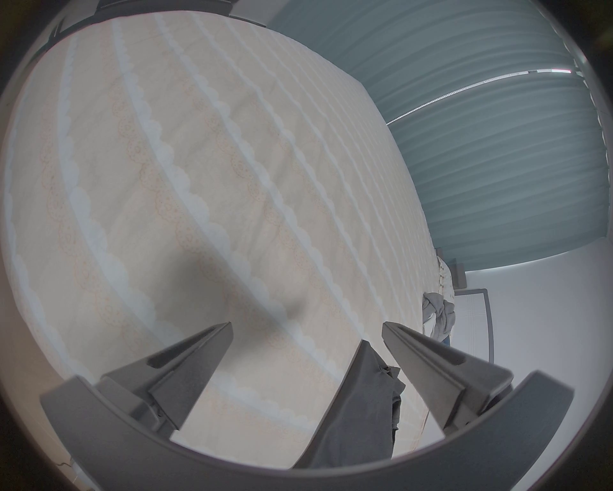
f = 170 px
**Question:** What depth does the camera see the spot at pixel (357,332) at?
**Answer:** 0.229 m.

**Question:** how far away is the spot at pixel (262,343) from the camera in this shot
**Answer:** 0.131 m.

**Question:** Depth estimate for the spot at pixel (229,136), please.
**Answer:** 0.141 m.

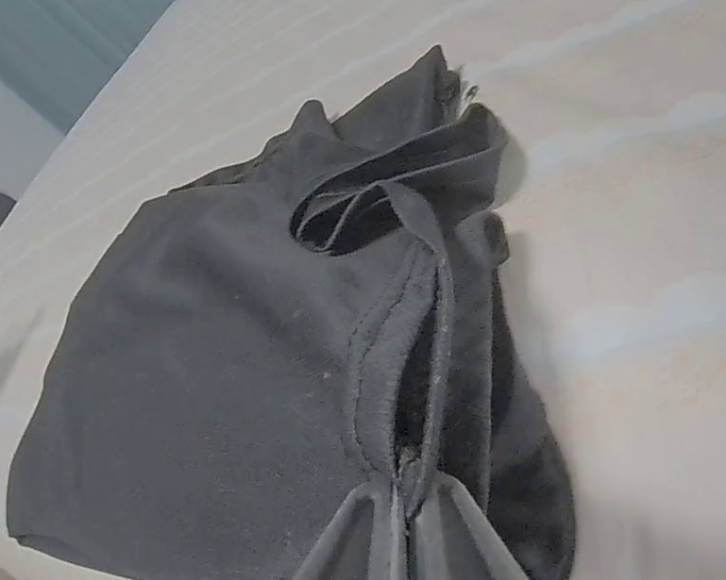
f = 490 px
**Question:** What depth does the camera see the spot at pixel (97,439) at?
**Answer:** 0.207 m.

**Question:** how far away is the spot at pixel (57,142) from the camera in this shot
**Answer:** 2.272 m.

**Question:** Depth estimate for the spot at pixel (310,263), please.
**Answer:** 0.181 m.

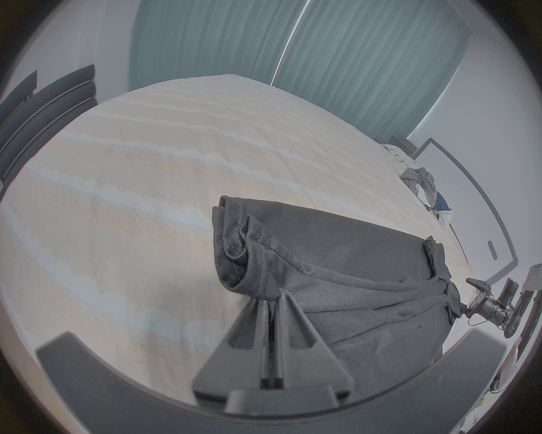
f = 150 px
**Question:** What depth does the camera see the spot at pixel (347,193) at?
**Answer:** 0.219 m.

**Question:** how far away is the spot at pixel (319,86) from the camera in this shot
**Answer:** 1.047 m.

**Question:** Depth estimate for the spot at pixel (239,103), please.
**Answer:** 0.318 m.

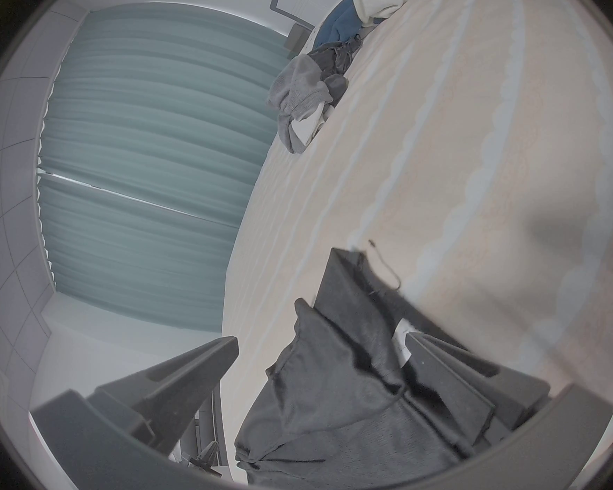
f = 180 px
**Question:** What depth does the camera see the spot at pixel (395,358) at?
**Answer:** 0.095 m.

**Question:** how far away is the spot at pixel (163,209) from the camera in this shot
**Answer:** 1.344 m.

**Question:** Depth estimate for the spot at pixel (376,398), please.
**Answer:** 0.091 m.

